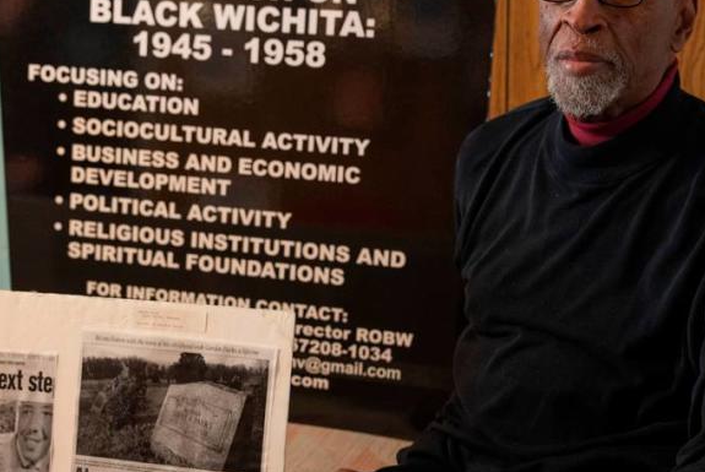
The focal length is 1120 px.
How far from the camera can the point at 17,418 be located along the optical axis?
143 cm

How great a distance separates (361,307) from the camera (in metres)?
2.00

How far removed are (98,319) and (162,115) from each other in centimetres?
73

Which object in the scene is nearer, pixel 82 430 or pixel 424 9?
pixel 82 430

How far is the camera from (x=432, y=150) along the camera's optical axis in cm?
192

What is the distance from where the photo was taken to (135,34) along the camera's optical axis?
6.73 ft

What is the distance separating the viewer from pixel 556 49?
141cm

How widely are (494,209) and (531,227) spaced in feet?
0.32

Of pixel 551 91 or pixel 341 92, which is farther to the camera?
pixel 341 92

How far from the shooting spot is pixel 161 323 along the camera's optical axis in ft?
4.62

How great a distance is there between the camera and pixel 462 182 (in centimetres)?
159

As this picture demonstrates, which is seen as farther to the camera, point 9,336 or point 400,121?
point 400,121

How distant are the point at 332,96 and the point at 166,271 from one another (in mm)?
469

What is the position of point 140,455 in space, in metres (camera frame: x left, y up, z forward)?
(0.27, -0.28, 1.40)

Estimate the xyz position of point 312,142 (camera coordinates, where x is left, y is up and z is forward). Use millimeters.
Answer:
(72, 166, 1991)

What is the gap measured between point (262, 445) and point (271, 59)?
84 cm

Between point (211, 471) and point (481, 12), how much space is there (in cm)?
90

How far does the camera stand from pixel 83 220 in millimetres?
2134

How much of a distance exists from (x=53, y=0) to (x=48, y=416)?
0.94 meters

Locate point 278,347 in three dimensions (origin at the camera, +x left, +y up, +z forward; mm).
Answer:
(90, -137, 1373)

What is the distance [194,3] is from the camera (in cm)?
201
